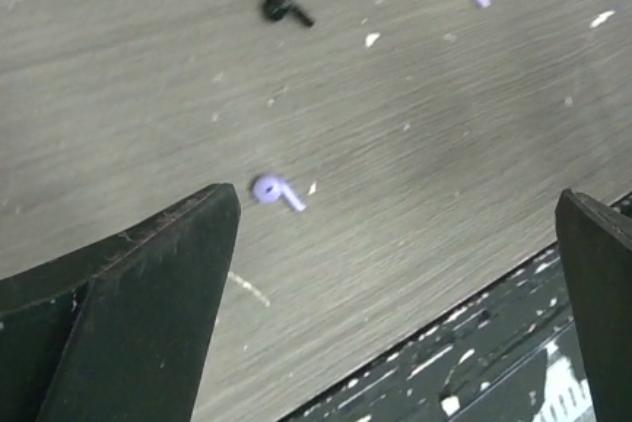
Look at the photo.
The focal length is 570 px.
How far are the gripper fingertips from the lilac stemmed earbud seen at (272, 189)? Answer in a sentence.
The separation between the fingertips and the lilac stemmed earbud seen at (272, 189) measures 197 millimeters.
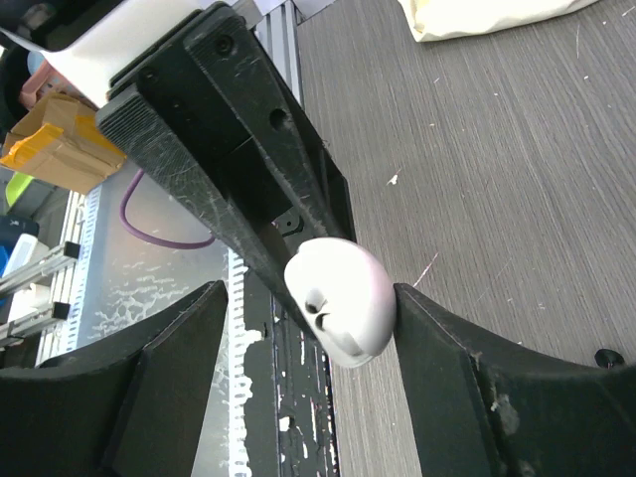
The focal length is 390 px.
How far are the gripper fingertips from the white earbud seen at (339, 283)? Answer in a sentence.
The separation between the fingertips and the white earbud seen at (339, 283) measures 23 millimeters.
